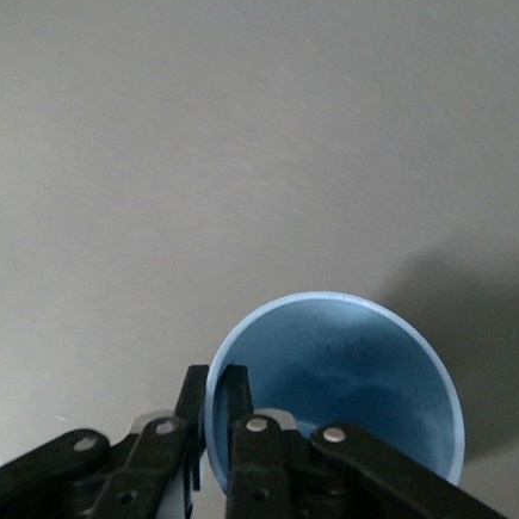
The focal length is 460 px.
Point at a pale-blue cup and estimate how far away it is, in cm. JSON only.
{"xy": [329, 357], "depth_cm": 18.9}
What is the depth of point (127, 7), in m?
0.241
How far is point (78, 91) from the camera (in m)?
0.274
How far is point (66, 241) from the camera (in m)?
0.314
